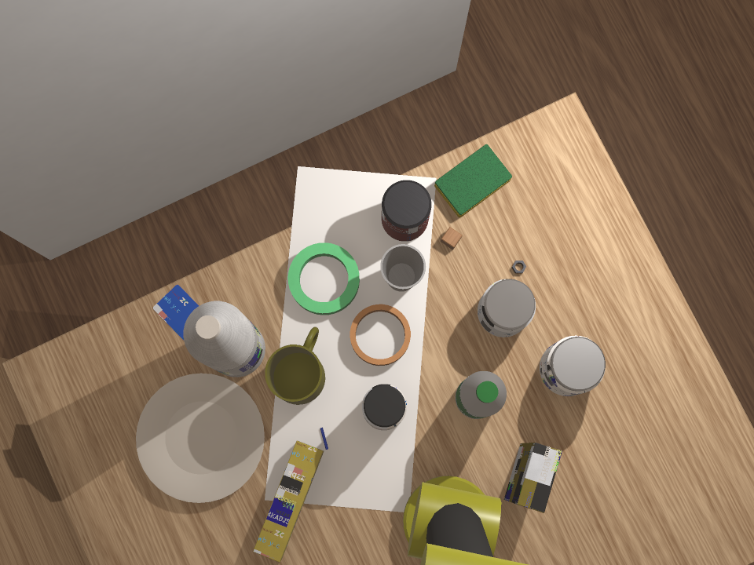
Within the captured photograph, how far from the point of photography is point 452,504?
5.024 ft

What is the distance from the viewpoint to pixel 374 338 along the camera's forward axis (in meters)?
1.750

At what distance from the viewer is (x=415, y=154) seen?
2.580m

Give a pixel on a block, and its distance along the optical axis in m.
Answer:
[451, 238], 1.750 m

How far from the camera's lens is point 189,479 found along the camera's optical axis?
1710 mm

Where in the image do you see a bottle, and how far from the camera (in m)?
(481, 395), 1.565 m

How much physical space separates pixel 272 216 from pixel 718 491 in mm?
1224

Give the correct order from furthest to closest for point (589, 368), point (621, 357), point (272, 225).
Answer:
point (272, 225)
point (621, 357)
point (589, 368)

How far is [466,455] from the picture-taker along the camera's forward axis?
1.724 m

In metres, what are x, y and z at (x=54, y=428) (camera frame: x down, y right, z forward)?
(0.223, -0.493, 1.729)

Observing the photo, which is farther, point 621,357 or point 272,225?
point 272,225

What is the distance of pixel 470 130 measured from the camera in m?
2.589

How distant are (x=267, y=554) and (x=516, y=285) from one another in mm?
540

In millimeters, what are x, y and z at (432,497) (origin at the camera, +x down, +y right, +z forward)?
(293, 75, 1536)

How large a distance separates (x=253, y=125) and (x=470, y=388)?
3.065 ft

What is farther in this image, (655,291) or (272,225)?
(272,225)

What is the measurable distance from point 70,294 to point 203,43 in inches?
36.42

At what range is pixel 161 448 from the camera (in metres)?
1.718

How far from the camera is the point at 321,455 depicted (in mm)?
1696
